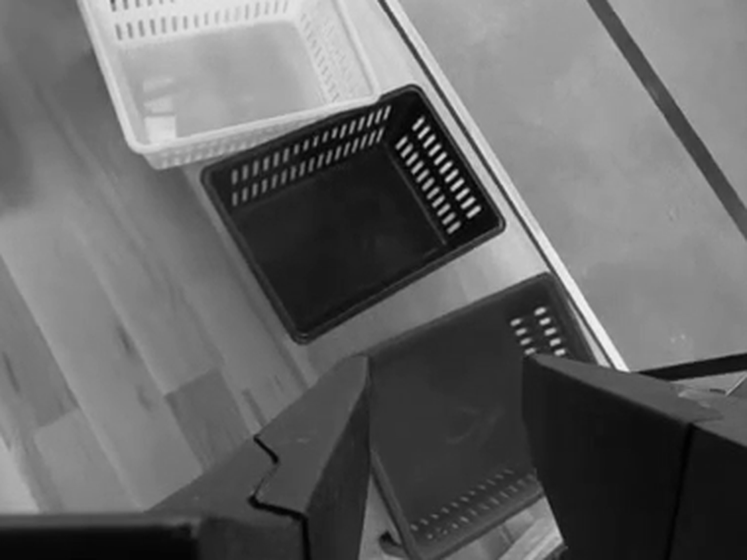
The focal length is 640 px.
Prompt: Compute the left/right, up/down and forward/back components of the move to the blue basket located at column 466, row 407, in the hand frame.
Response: 38 millimeters right / 180 millimeters down / 275 millimeters forward

